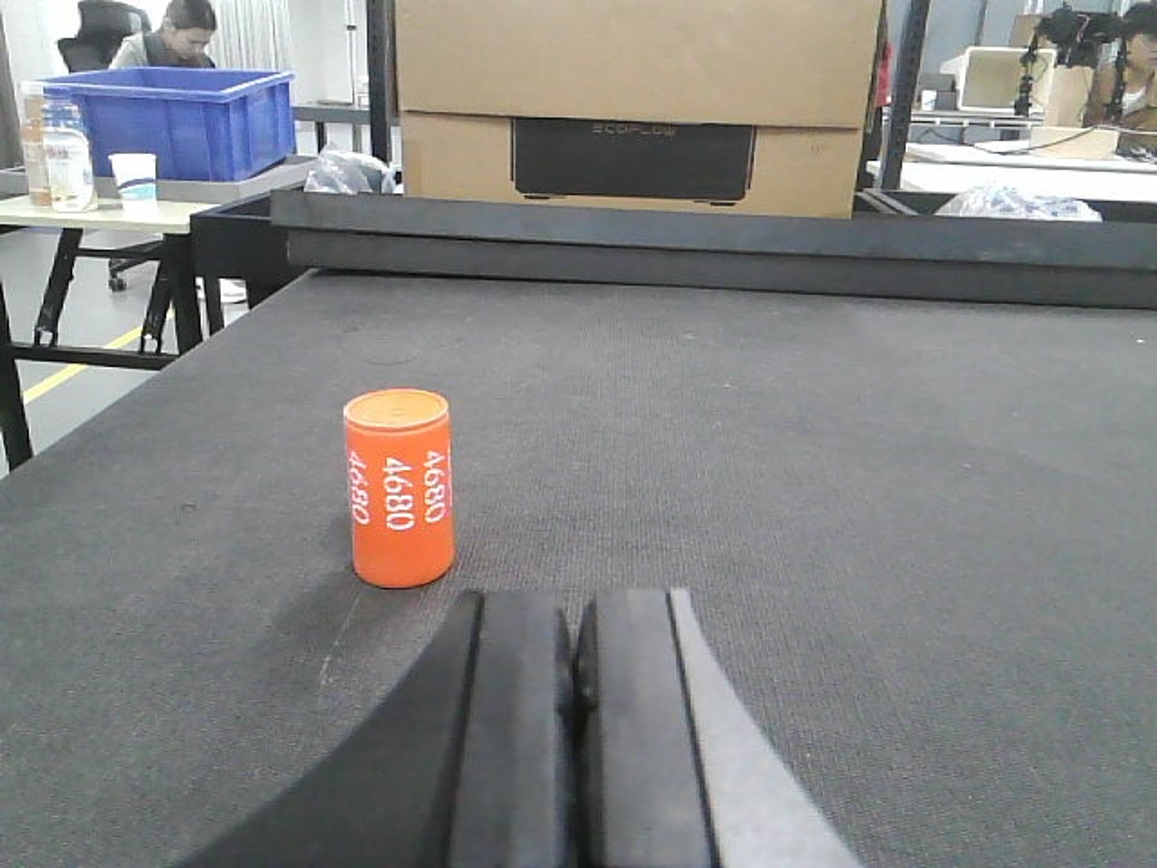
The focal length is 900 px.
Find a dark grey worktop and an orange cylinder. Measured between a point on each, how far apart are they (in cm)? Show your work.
Dark grey worktop: at (868, 471), depth ≈ 53.8 cm
Orange cylinder: at (400, 490), depth ≈ 38.6 cm
Offset in the image plane ≈ 25.2 cm
Depth offset = 53.8 − 38.6 = 15.2 cm
Distance = √(offset in the image plane² + depth offset²) = √(25.2² + 15.2²) = 29.4 cm
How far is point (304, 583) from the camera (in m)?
0.409
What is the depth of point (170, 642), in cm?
36.7
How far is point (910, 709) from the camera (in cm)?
34.3
